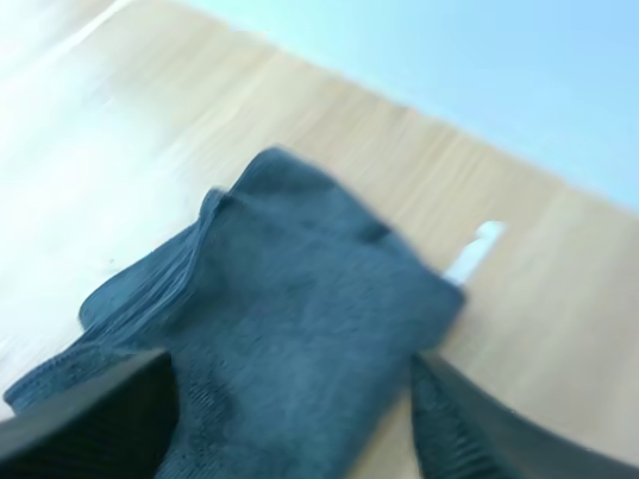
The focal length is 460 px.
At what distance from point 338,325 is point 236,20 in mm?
327

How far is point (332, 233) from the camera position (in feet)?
0.964

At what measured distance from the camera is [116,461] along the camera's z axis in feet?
0.308

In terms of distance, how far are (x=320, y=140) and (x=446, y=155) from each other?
0.096 m

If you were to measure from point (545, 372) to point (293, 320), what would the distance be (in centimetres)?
14.5

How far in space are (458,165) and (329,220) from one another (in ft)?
0.338

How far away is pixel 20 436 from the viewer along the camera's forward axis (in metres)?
0.073

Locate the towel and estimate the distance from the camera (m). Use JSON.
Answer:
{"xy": [283, 347], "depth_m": 0.265}

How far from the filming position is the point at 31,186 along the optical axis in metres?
0.389

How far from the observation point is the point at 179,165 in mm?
370

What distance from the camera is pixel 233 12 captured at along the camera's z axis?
1.436ft

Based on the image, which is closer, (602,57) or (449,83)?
(602,57)

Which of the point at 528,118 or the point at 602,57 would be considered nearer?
the point at 602,57

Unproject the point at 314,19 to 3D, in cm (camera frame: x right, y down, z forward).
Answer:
(-0.3, -17.3, 36.2)

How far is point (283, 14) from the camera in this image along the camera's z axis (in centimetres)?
38.6

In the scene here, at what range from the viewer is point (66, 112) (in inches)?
16.80

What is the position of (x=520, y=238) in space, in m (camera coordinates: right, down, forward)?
(0.129, -0.001, 0.287)

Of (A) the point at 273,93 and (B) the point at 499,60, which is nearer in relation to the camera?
(B) the point at 499,60
